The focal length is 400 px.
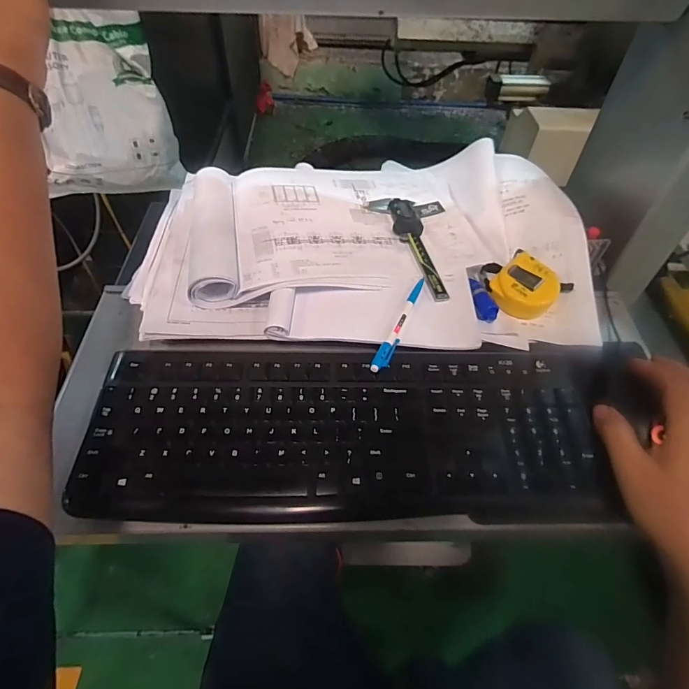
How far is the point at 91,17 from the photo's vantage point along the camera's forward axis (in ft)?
1.831

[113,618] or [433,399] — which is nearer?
[433,399]

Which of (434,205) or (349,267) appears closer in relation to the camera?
(349,267)

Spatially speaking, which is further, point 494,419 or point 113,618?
point 113,618

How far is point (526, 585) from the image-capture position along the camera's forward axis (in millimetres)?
1107

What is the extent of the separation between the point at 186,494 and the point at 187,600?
114.6 cm

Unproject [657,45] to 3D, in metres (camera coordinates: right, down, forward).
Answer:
(0.341, -0.326, 0.438)

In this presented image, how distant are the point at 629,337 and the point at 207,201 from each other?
50.0cm

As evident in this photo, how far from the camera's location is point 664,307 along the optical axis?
3.915ft

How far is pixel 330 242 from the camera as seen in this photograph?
457 mm

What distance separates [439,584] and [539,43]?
2.306 meters

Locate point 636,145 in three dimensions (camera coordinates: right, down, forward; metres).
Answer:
(0.335, -0.228, 0.461)

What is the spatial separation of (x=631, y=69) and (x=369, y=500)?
22.53 inches

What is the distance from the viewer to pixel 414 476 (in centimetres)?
32.6

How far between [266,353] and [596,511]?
306 millimetres

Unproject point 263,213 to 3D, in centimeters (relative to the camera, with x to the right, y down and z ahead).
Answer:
(-9.6, -15.5, 47.5)

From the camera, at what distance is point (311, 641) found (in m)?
0.595

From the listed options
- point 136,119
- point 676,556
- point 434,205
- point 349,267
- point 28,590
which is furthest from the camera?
point 136,119

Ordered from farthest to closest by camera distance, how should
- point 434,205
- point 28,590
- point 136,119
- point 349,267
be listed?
point 136,119
point 434,205
point 349,267
point 28,590

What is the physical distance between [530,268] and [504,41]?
2.045 meters

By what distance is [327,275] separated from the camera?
1.396 ft

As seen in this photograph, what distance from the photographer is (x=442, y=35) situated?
72.76 inches

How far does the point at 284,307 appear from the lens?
1.321 ft
